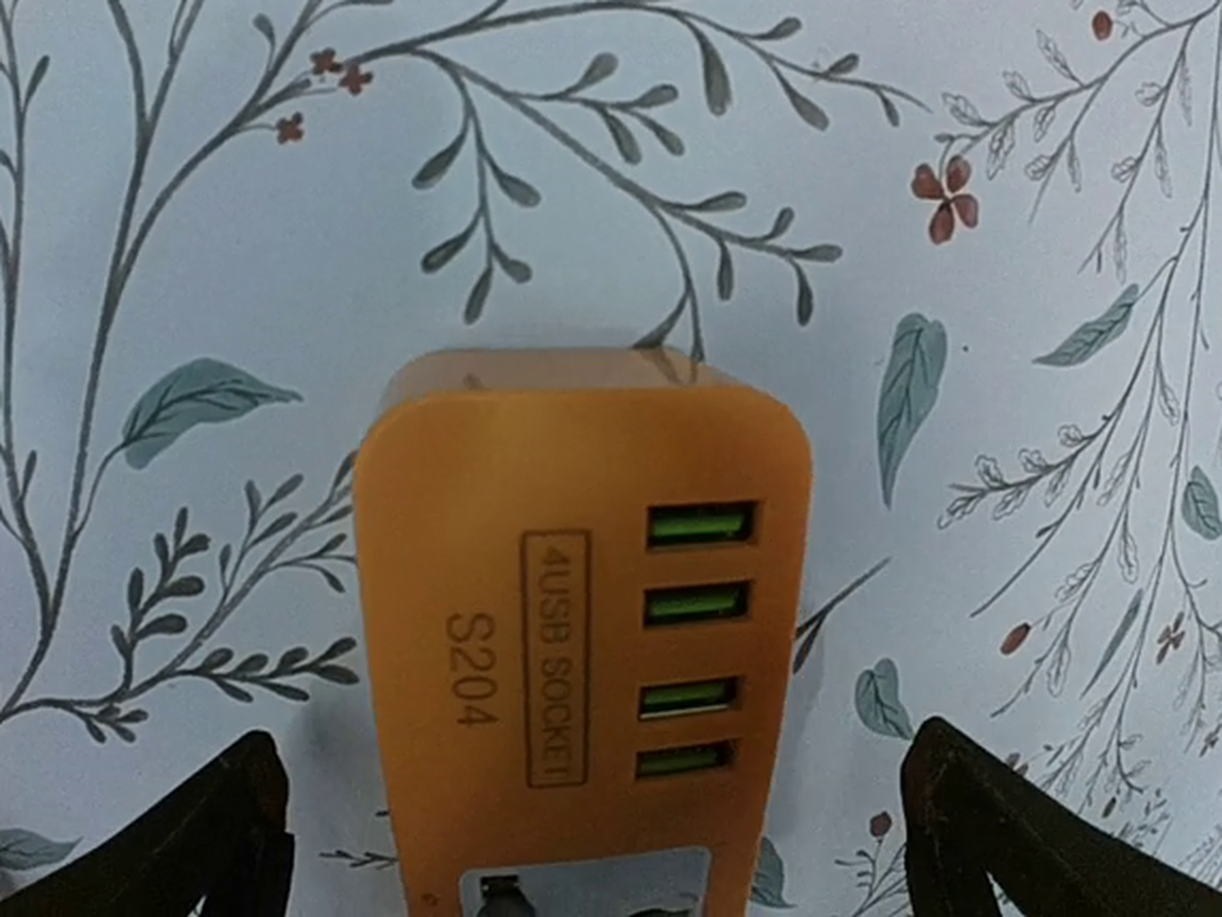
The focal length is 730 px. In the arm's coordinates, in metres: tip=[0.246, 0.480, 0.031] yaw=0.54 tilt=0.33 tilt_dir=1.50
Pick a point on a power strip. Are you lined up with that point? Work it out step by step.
Power strip: pixel (579, 521)
Where the gripper would land: (593, 775)
Offset right in the picture ~ -0.003 m
Offset up in the picture ~ 0.044 m
Picture right, in the arm's axes = (cos(yaw), sin(yaw)) = (cos(0.54), sin(0.54)) = (0.858, 0.514)
Picture up, in the arm's axes = (-sin(yaw), cos(yaw)) = (-0.514, 0.858)
Move = offset right * picture right + offset up * picture up = -0.003 * (0.858, 0.514) + 0.044 * (-0.514, 0.858) = (-0.025, 0.036) m
Goal = tip + move = (0.246, 0.480) + (-0.025, 0.036) = (0.221, 0.516) m
Length of the move = sqrt((-0.025)**2 + 0.036**2) = 0.044 m
Lined up (within 0.02 m)? 0.044 >= 0.02, so no
